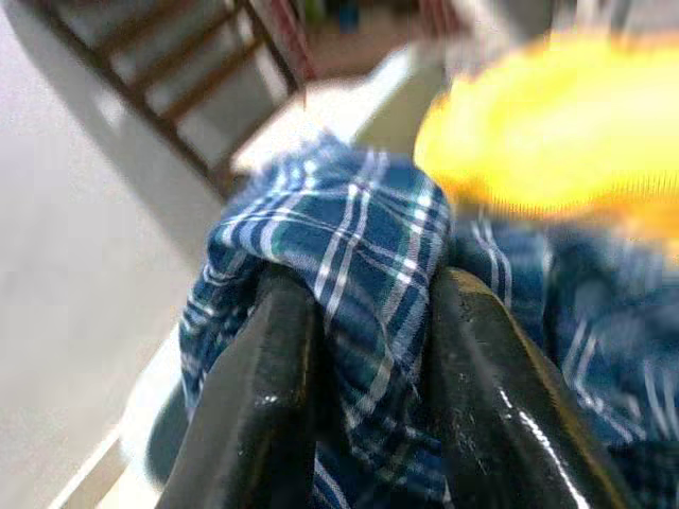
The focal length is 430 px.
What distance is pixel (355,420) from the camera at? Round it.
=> Roughly 8 cm.
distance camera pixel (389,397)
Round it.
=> 8 cm or so.
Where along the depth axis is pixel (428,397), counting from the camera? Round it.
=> Roughly 8 cm.
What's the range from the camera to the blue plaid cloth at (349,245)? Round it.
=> Roughly 8 cm.
